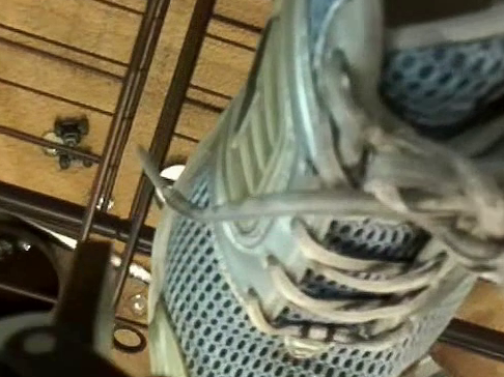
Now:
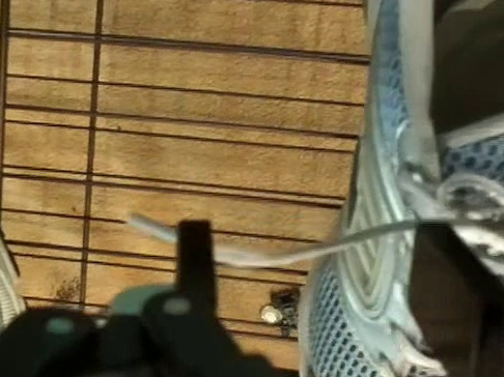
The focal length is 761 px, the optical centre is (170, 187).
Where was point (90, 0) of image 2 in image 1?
out of view
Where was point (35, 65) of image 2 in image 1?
out of view
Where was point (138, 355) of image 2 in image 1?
on the gripper
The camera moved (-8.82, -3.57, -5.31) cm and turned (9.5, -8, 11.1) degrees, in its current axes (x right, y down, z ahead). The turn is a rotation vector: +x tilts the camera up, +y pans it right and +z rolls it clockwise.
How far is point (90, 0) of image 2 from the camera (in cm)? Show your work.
In image 1: out of view, so can't triangulate
Estimated depth ≈ 60.7 cm
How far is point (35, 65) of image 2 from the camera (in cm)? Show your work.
In image 1: out of view, so can't triangulate
Estimated depth ≈ 62.4 cm
